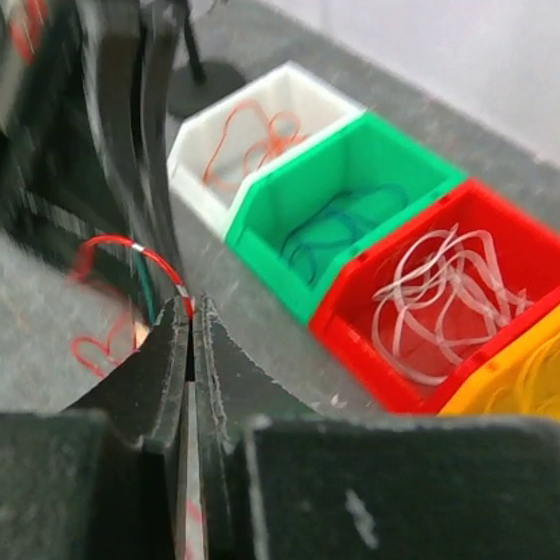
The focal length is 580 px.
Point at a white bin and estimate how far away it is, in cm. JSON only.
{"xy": [218, 167], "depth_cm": 64.8}
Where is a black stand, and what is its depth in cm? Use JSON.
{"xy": [202, 83], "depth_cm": 73.8}
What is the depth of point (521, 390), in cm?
39.5
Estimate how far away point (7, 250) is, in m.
0.65
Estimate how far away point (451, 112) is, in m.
0.65
